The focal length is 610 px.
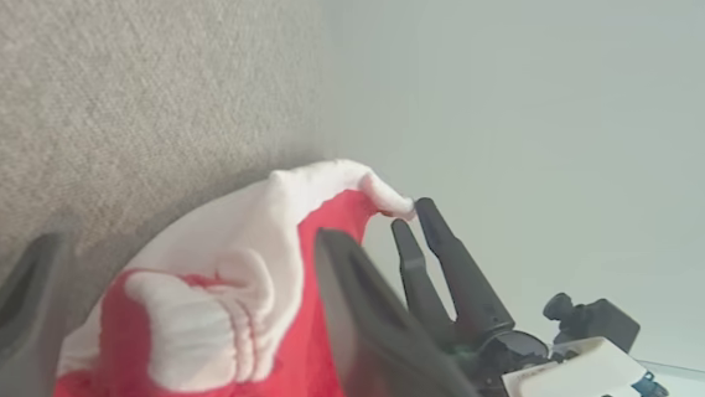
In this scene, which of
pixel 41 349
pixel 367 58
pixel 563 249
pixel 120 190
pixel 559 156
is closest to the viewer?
pixel 41 349

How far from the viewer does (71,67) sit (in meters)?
0.12

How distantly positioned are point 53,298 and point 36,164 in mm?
36

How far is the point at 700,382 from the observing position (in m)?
1.35

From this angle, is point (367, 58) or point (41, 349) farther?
point (367, 58)

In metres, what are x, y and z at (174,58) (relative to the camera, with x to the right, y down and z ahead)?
(-0.047, -0.038, 0.159)

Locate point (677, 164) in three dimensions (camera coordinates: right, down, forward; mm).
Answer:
(386, -41, 842)

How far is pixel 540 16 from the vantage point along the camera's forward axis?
0.69 metres

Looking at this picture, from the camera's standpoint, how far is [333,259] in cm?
9.8

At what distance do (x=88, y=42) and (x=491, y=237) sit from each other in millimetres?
983

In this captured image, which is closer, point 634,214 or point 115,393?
point 115,393

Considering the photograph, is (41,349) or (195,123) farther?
(195,123)

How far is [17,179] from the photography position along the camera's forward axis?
0.10 metres

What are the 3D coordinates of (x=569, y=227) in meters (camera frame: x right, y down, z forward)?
(0.313, 0.044, 0.997)

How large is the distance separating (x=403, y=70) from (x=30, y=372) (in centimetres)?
73.3

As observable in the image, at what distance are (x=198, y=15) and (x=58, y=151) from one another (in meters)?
0.08

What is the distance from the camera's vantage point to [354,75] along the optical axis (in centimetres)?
78.9

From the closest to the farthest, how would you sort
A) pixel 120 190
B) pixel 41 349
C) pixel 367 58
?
pixel 41 349, pixel 120 190, pixel 367 58

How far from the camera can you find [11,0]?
0.318 feet

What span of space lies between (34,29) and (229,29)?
10.2 centimetres

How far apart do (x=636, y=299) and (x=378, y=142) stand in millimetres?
548

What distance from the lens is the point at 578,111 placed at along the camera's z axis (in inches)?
31.26

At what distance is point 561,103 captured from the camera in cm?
78.6
